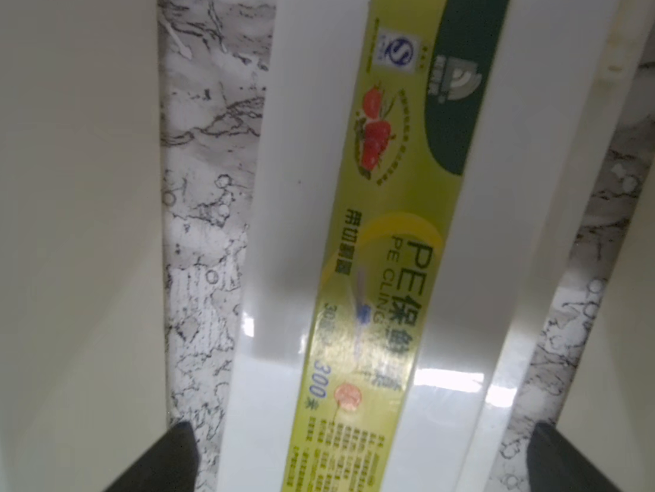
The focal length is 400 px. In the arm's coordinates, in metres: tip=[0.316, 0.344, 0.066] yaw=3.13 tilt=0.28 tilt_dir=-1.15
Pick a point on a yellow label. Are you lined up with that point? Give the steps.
Yellow label: pixel (436, 16)
Where the gripper would land: (376, 410)
Gap right in the picture ≈ 0.012 m
Gap up in the picture ≈ 0.093 m
Picture right, in the arm's axes = (cos(yaw), sin(yaw)) = (cos(3.13), sin(3.13)) = (-1.000, 0.012)
Picture up, in the arm's axes = (-sin(yaw), cos(yaw)) = (-0.012, -1.000)
Move = gap right × picture right + gap up × picture up = 0.012 × (-1.000, 0.012) + 0.093 × (-0.012, -1.000) = (-0.013, -0.093) m
Target = tip + move = (0.316, 0.344) + (-0.013, -0.093) = (0.303, 0.251) m
Distance to move = √((-0.013)² + (-0.093)²) = 0.094 m
Lined up (within 0.02 m)? 0.094 ≥ 0.02, so no
